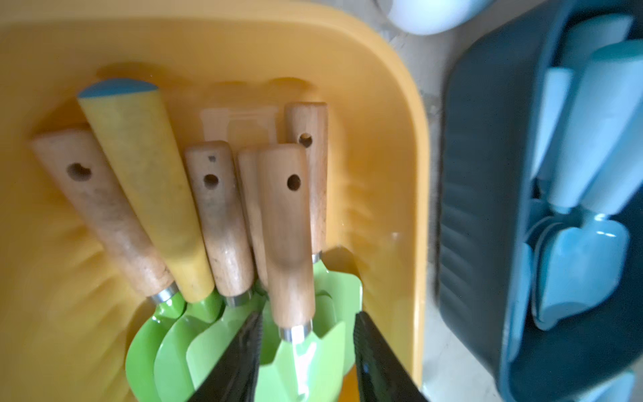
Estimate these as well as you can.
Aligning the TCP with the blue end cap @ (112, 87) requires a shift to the left.
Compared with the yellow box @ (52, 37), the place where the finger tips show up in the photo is lower.
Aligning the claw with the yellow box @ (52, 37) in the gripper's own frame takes 73 mm left and 97 mm up.
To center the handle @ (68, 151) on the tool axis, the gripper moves 92 mm left and 64 mm up.
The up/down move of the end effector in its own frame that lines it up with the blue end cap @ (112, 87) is 85 mm up.
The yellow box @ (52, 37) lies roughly 122 mm from the fingertips.
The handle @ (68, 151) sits 114 mm from the gripper's fingertips.
